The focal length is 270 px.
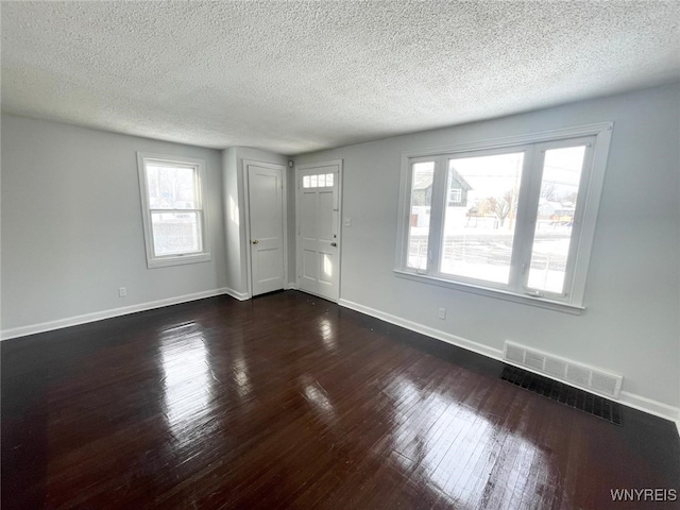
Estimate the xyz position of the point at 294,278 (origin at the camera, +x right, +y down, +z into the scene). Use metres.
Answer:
(-0.86, 0.45, 5.19)

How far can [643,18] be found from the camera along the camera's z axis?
1272mm

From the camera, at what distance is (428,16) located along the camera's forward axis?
129 cm

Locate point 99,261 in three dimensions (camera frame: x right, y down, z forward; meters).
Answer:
(-3.10, 0.09, 3.52)

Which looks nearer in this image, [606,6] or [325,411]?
[606,6]

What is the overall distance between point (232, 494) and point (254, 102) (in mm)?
2755

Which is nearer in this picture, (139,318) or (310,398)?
(310,398)

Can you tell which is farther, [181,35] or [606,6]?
[181,35]

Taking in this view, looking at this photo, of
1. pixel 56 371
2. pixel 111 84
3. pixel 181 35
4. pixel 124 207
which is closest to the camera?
pixel 181 35

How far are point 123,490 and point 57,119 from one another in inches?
142

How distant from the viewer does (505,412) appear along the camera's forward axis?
6.81 feet

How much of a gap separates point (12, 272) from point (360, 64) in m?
4.14

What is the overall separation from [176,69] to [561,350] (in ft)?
12.4

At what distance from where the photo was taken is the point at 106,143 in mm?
3406

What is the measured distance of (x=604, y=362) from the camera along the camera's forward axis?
2258mm

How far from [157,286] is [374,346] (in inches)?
129

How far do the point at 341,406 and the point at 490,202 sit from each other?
7.83ft

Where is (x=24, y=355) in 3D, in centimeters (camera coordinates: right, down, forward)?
(-311, 99, 269)

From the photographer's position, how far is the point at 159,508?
1367 mm

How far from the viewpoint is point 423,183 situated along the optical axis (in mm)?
3264

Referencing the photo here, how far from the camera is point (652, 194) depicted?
77.9 inches

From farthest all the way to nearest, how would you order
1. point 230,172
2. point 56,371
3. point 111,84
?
point 230,172, point 56,371, point 111,84

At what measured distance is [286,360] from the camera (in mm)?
2738
